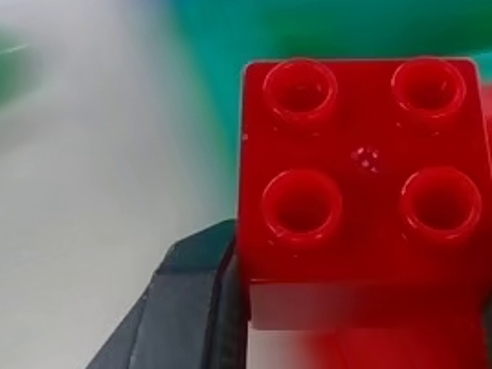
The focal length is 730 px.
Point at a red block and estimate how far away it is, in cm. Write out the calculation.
Position in the image: (368, 193)
Endpoints: (367, 62), (371, 326)
Apparent span = sqrt((371 - 367)**2 + (326 - 62)**2) = 264 px
Physical span ~ 3.5 cm
Distance = focal length * physical span / apparent span = 730 * 3.5 / 264 = 9.7 cm
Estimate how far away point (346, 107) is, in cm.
9.4
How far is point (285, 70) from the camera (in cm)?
9.5
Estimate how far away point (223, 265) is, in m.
0.081
